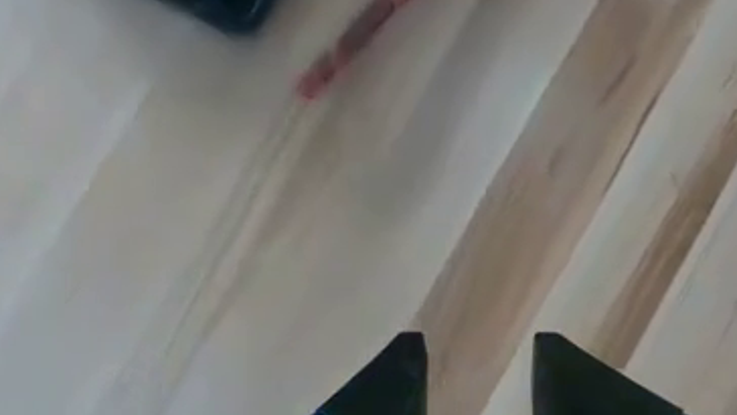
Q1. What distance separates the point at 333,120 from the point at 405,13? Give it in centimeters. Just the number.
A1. 5.3

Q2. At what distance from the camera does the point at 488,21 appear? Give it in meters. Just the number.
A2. 0.273

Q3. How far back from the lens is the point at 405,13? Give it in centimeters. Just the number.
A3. 27.2

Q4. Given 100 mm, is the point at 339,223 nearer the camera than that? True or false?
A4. False

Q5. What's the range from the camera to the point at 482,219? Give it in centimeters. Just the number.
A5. 26.7

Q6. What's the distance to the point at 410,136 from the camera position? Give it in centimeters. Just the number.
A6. 26.8

